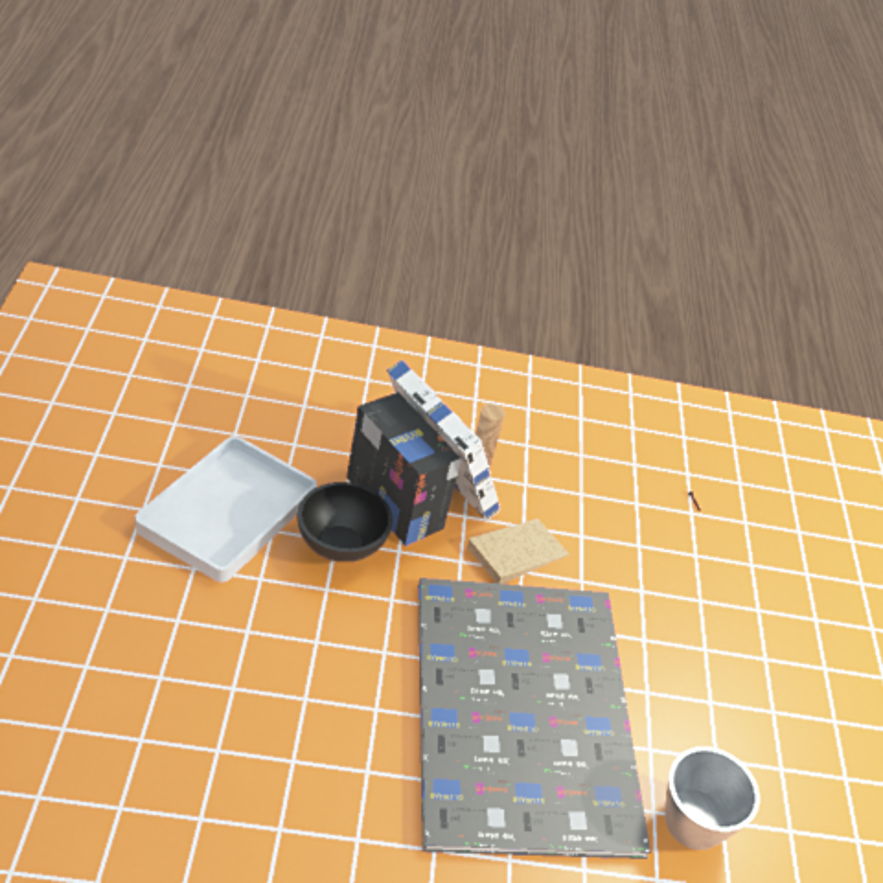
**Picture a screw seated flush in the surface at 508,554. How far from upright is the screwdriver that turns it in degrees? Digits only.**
8

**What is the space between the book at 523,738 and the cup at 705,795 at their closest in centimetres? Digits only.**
1.6

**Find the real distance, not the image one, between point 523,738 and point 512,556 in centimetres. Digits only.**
18.9

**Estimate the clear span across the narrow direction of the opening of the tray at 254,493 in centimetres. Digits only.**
8.9

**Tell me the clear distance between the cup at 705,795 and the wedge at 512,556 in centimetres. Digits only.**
23.0

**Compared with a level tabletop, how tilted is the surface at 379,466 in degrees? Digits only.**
90

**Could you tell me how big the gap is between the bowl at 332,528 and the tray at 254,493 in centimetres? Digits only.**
1.3

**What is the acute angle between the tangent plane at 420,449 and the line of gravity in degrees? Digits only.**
90

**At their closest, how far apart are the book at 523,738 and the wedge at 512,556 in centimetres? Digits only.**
0.6

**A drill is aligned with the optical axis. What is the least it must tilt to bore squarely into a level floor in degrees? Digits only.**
47

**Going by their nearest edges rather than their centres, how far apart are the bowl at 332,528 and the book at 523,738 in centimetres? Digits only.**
4.2

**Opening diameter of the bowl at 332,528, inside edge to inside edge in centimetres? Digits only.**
7.4

